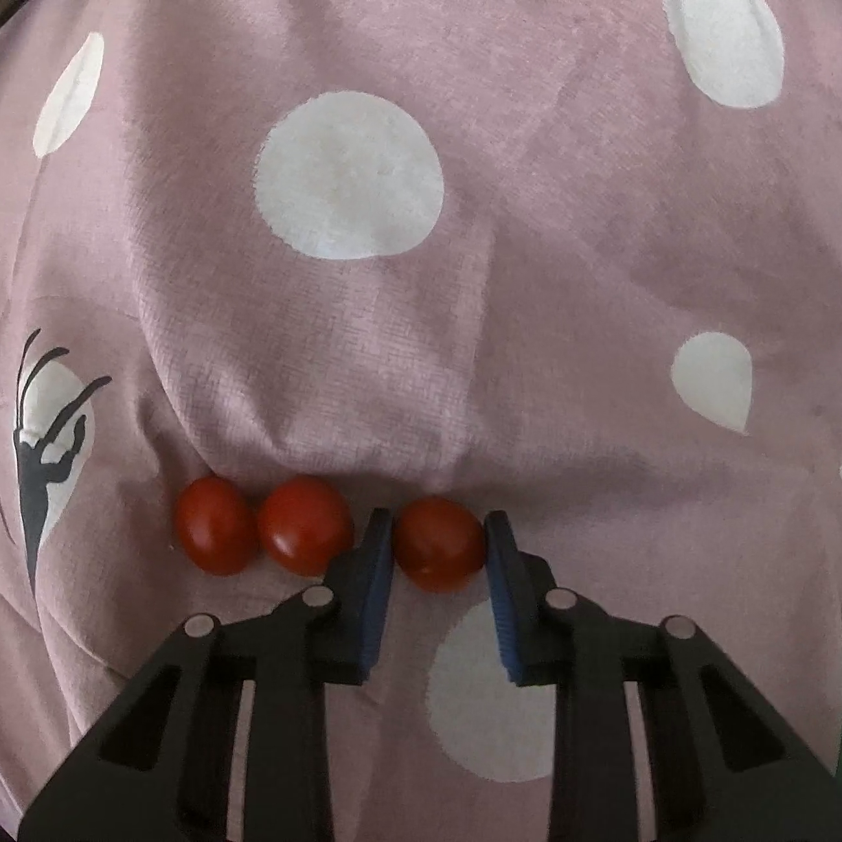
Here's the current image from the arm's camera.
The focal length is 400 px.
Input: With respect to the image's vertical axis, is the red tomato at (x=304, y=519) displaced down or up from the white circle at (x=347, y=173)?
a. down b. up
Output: a. down
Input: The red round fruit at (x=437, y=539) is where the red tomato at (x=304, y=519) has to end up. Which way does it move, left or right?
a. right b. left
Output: a. right
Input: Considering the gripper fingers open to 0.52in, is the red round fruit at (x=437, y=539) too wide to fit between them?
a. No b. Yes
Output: b. Yes
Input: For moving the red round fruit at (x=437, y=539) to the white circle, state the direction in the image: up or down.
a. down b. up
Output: b. up
